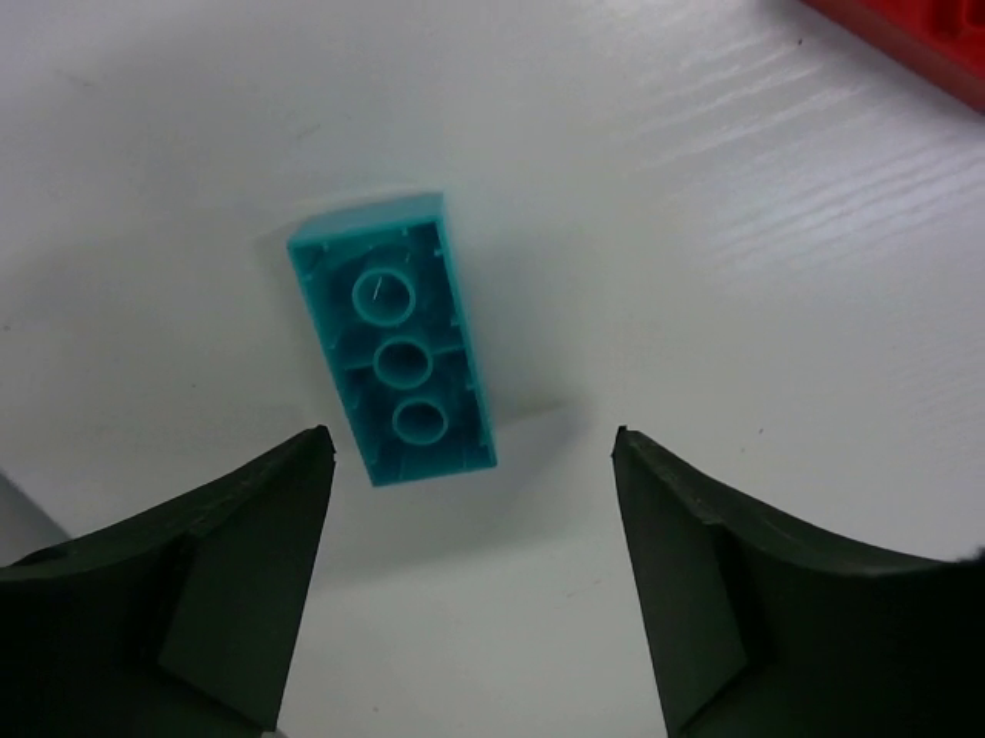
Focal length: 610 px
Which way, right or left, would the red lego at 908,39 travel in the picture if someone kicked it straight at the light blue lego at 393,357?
left

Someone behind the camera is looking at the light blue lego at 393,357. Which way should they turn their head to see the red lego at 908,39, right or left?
right

